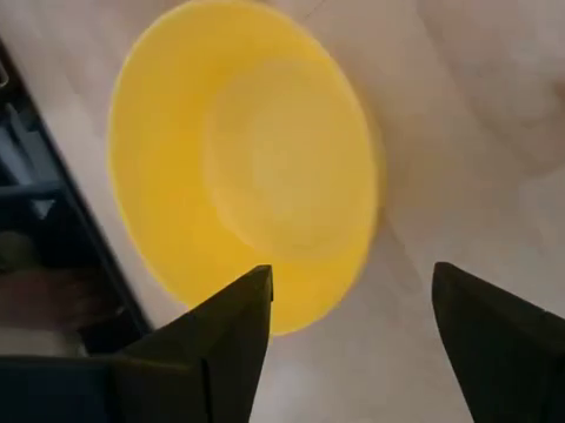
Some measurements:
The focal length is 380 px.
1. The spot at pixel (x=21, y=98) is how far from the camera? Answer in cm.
29.6 cm
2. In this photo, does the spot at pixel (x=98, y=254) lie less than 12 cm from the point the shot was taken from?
no
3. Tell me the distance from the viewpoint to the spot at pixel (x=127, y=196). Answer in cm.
17.0 cm
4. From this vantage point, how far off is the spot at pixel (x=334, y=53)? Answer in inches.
6.0 in
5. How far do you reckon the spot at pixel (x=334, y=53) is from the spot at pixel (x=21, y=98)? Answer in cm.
26.2 cm
